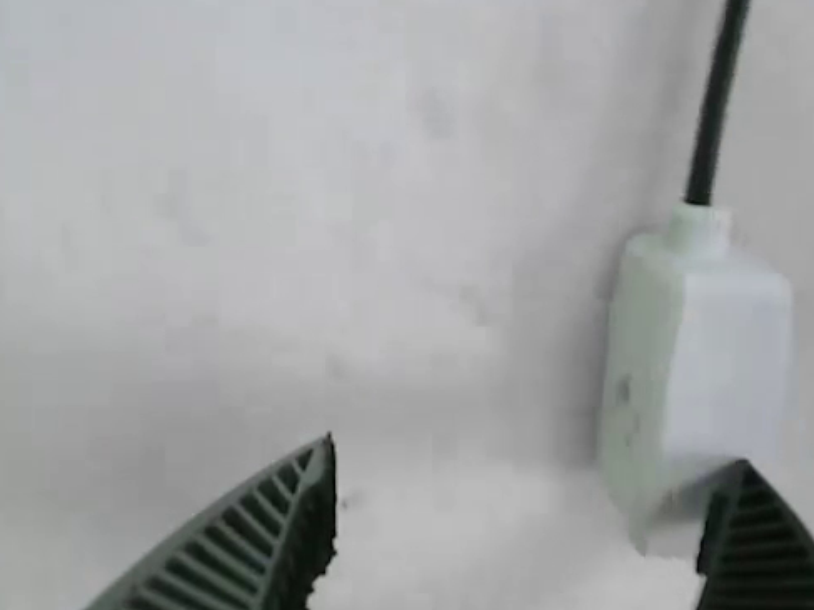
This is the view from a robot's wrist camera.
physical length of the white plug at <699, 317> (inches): 2.1
